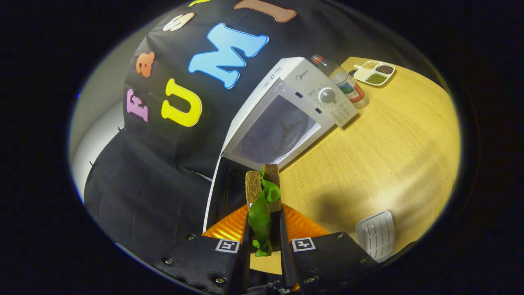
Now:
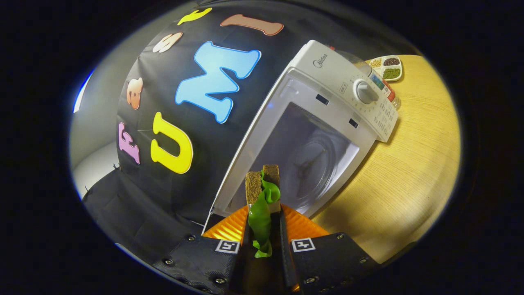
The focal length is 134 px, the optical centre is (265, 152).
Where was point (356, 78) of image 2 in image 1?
[324, 87]
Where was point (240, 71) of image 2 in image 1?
[248, 51]
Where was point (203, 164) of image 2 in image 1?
[209, 119]
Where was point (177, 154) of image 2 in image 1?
[187, 111]
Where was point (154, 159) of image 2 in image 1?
[164, 116]
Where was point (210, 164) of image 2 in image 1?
[215, 120]
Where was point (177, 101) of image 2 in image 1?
[190, 70]
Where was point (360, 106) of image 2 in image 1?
[321, 104]
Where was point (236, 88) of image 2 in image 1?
[244, 64]
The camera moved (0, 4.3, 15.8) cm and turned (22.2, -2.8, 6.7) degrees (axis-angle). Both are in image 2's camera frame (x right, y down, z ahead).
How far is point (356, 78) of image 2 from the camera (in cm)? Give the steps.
Match in image 1: (324, 87)
Lens distortion: too large to triangulate
Depth by eye ≈ 12.8 cm
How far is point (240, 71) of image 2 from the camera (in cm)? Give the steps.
Match in image 1: (248, 51)
Lens distortion: too large to triangulate
Depth by eye ≈ 41.2 cm
